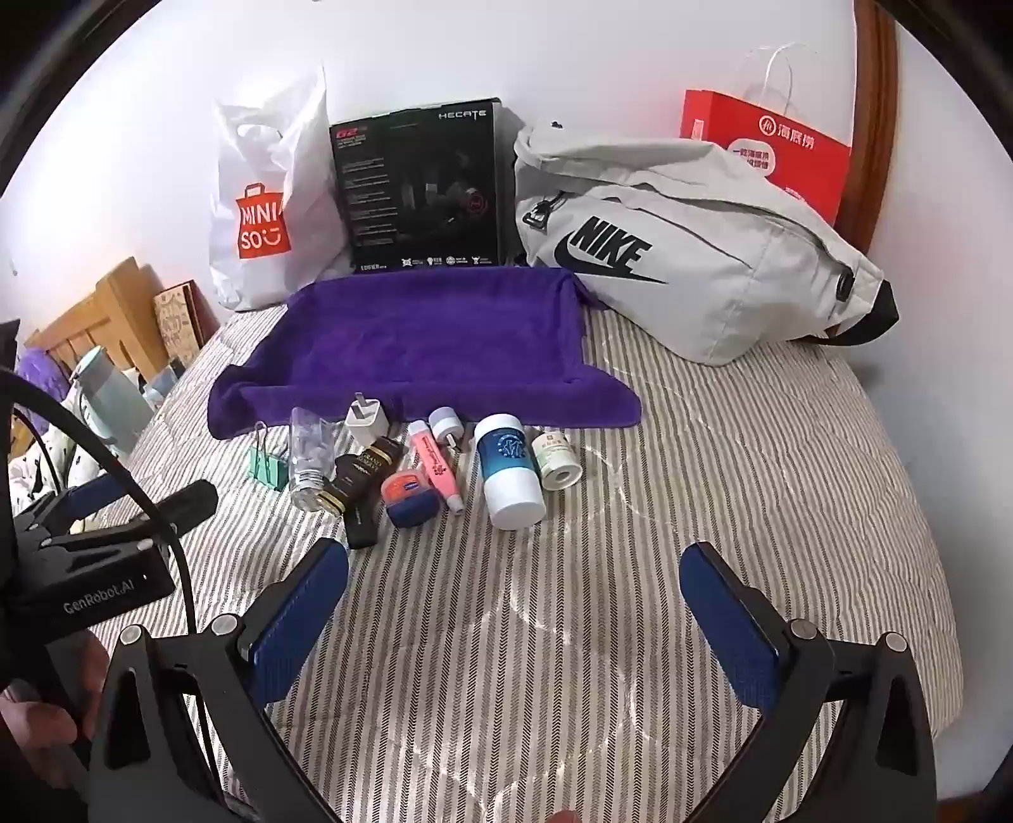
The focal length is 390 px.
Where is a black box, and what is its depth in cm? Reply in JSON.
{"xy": [416, 173], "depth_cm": 39.0}
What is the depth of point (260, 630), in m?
0.062
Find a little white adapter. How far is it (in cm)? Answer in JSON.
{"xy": [367, 424], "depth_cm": 28.3}
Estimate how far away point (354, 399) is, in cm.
29.9
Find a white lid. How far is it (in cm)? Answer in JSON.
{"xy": [497, 421], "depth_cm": 27.0}
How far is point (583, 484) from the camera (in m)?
0.275
